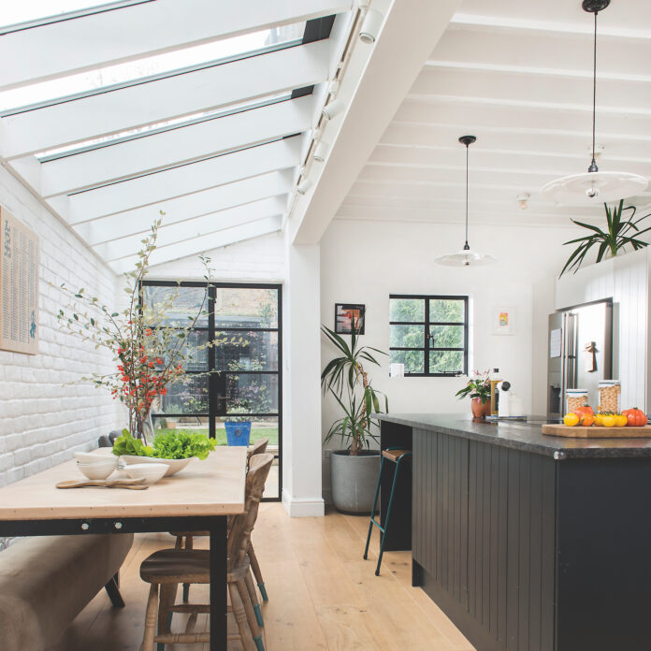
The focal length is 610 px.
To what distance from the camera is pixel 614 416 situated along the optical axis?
8.19 ft

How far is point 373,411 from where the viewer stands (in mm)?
5918

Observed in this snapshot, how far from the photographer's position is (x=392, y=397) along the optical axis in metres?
6.20

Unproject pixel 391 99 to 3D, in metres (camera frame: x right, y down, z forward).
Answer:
(0.29, -1.00, 2.73)

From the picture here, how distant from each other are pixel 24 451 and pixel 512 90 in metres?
3.24

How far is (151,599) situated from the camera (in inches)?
89.6

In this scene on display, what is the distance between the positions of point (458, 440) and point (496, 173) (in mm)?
2777

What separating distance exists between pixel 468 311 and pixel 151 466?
479 cm

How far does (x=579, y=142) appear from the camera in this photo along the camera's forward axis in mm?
4266

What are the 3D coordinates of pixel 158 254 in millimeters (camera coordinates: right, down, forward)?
(-1514, -640, 5562)

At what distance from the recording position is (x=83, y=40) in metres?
2.35

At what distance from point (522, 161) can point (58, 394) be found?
364cm

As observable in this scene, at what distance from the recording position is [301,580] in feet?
12.2

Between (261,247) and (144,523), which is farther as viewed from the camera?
(261,247)

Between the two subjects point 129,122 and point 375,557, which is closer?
point 129,122

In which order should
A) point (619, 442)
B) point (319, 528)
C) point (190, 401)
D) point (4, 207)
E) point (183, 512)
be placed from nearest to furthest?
point (183, 512)
point (619, 442)
point (4, 207)
point (319, 528)
point (190, 401)

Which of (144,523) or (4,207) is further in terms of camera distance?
(4,207)

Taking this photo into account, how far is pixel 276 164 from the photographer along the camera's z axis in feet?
13.8

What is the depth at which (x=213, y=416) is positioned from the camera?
601cm

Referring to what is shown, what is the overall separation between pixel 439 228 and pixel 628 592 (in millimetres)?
4763

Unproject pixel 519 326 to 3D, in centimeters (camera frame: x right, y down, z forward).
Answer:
(204, 1, 643)

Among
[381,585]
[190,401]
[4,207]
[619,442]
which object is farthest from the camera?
[190,401]

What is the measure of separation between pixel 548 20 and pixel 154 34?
69.6 inches
